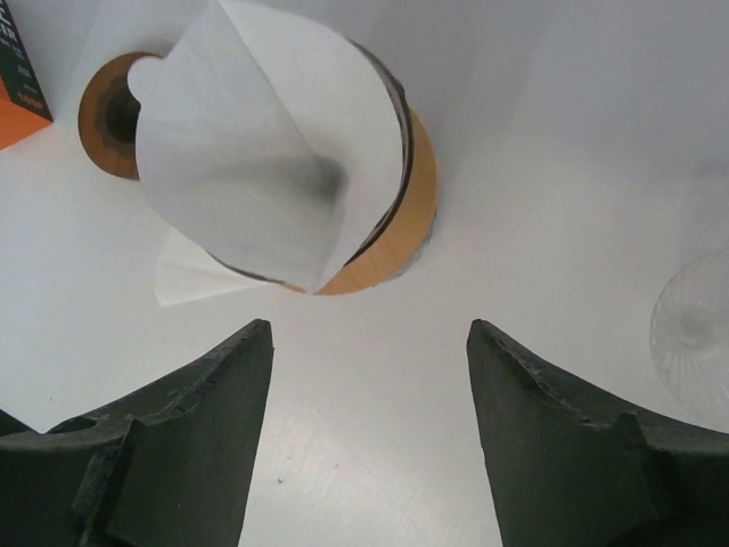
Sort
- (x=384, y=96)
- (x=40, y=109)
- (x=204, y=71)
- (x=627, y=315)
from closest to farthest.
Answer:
1. (x=384, y=96)
2. (x=204, y=71)
3. (x=627, y=315)
4. (x=40, y=109)

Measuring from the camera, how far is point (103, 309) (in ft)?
1.354

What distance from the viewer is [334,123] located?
8.20 inches

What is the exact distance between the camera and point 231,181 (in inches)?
8.59

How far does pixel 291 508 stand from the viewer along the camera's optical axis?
0.372 m

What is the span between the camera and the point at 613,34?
33.5 centimetres

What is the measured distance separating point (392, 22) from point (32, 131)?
32.2 cm

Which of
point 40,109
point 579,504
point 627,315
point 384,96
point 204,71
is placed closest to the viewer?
point 579,504

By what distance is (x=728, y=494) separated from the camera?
0.045 metres

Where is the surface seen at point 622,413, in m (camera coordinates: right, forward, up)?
(0.042, 0.079, -0.023)

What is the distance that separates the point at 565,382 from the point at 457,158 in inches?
11.14

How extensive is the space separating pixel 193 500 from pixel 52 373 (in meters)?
0.415

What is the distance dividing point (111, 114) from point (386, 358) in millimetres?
290

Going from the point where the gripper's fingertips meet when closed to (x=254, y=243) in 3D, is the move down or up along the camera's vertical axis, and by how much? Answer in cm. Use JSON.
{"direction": "up", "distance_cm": 2.9}

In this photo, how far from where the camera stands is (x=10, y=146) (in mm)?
438

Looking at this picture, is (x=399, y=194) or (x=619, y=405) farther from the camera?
(x=399, y=194)

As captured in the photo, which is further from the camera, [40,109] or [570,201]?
[40,109]

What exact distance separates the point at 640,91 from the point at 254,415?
34.0cm

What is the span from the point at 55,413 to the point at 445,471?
0.330 m

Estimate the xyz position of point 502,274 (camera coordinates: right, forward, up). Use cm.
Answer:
(9.8, 34.5, 0.0)

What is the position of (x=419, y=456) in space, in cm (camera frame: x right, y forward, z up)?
(4.0, 35.3, -13.2)

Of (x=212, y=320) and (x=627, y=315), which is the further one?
(x=212, y=320)

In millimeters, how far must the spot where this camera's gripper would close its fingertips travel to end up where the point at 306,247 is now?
59

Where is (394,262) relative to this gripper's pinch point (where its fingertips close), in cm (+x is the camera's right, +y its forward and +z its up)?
(1.4, 10.6, 2.3)

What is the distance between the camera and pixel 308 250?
194mm

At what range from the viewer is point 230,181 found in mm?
218

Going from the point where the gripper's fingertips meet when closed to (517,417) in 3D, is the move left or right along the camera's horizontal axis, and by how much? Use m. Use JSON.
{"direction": "right", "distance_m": 0.029}
